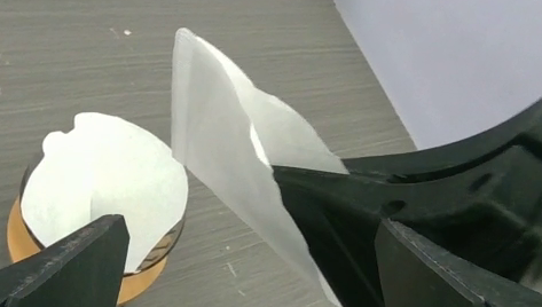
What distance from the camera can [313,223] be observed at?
0.201 meters

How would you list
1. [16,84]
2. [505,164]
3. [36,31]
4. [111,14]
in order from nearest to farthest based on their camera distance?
[505,164] → [16,84] → [36,31] → [111,14]

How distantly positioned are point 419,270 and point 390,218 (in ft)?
0.133

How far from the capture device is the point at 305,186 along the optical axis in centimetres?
18.9

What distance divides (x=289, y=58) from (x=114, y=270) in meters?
0.643

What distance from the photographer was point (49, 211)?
0.954 ft

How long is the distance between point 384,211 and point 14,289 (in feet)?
0.359

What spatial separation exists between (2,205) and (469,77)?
0.642 metres

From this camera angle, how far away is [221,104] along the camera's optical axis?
6.99 inches

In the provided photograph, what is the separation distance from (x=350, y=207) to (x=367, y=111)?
2.029 feet

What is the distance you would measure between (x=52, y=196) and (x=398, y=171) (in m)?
0.216

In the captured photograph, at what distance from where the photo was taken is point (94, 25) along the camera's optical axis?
2.020ft

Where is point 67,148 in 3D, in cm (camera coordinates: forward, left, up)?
(31.1, 13.0, 0.3)

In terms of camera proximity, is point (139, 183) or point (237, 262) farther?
point (237, 262)

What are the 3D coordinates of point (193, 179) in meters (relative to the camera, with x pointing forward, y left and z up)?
(0.563, 0.089, -0.030)

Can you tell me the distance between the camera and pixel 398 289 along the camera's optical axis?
12.9cm

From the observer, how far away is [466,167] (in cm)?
15.0

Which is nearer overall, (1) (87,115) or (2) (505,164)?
(2) (505,164)

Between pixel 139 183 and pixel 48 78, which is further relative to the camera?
pixel 48 78

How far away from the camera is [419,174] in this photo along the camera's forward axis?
0.163m

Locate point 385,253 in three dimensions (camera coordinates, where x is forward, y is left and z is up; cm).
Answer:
(14.2, -3.3, -2.9)

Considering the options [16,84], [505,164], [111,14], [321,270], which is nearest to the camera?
[505,164]

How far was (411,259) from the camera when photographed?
0.387 feet
